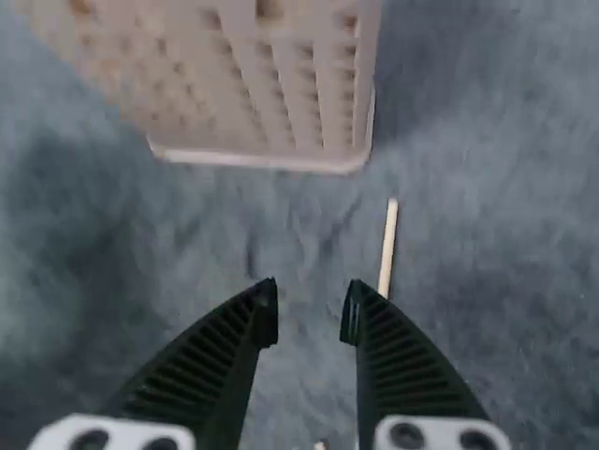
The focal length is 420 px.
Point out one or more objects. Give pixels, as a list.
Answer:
- basket (252,85)

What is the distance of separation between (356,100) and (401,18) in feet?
0.457

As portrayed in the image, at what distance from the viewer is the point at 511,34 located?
0.284 meters

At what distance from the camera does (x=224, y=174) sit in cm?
28.4

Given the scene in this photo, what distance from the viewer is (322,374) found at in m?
0.235

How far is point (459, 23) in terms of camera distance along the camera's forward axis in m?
0.292

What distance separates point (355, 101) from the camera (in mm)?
202

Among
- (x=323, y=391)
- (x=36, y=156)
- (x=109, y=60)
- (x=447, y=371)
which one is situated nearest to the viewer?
(x=447, y=371)

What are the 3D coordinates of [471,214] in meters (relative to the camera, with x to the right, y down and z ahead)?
(0.104, -0.004, 0.251)

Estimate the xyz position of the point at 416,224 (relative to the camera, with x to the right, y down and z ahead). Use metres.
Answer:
(0.073, 0.002, 0.254)

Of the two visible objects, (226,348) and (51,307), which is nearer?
(226,348)

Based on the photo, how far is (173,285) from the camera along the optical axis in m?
0.265

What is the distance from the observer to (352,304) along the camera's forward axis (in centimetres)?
12.2

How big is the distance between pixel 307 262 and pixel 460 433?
0.185 m

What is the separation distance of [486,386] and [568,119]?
0.548ft

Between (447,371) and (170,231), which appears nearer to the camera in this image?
(447,371)

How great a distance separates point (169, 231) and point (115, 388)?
3.89 inches

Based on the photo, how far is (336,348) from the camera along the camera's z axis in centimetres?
23.8
